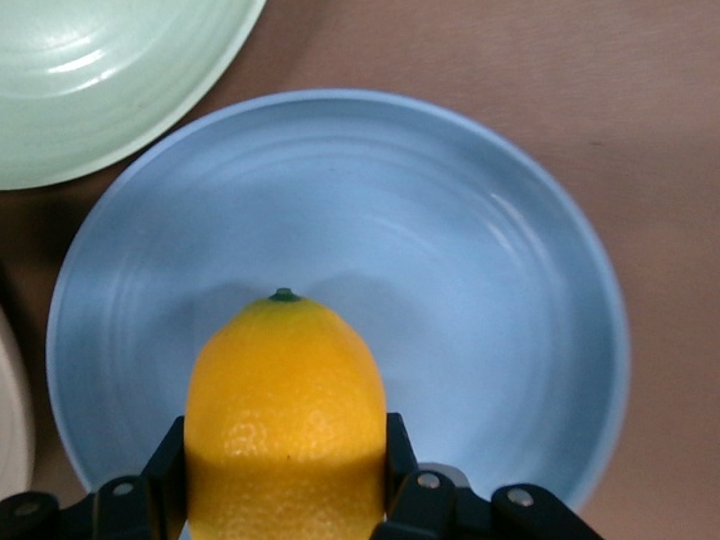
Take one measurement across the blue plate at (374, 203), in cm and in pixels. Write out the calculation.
Physical size ~ 18.7 cm
Opposite edges: (57, 282), (622, 305)
Apparent size = sqrt((622 - 57)**2 + (305 - 282)**2) = 565 px
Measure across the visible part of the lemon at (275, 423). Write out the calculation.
Physical size ~ 5.4 cm
Opposite edges: (185, 423), (385, 423)
Apparent size = 385 - 185 = 200 px
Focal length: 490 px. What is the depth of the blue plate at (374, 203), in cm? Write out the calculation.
Distance = focal length * physical size / apparent size = 490 * 18.7 / 565 = 16.2 cm
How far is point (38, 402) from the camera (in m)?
0.198
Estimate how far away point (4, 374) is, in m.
0.173
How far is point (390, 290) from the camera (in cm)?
17.5
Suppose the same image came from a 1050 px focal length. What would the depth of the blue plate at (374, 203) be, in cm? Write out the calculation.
Distance = focal length * physical size / apparent size = 1050 * 18.7 / 565 = 34.8 cm
